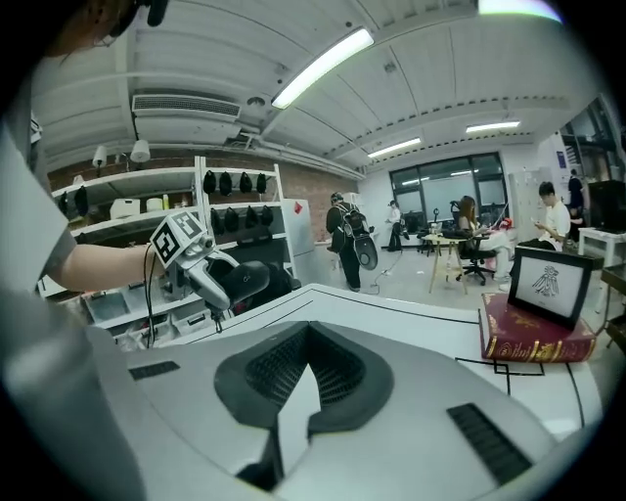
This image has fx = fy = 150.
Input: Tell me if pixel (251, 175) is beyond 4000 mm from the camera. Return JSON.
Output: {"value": false}
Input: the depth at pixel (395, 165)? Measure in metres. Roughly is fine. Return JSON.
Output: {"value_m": 3.94}
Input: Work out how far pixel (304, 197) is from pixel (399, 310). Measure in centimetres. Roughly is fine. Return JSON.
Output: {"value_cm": 318}
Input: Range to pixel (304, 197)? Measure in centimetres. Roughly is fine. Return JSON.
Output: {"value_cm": 319}
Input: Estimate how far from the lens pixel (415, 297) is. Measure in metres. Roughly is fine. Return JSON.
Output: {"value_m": 1.62}
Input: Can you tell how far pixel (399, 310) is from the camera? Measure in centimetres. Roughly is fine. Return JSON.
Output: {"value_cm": 32}
